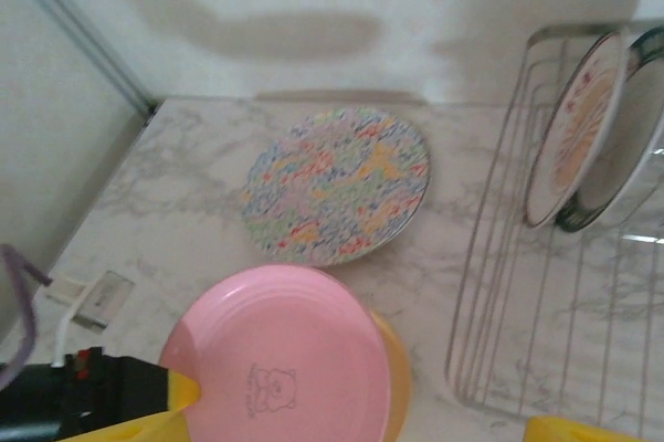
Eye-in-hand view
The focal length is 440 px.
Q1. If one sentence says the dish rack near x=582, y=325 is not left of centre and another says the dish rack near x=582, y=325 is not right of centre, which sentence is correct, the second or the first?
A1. The first

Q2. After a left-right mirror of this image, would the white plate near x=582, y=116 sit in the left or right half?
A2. Left

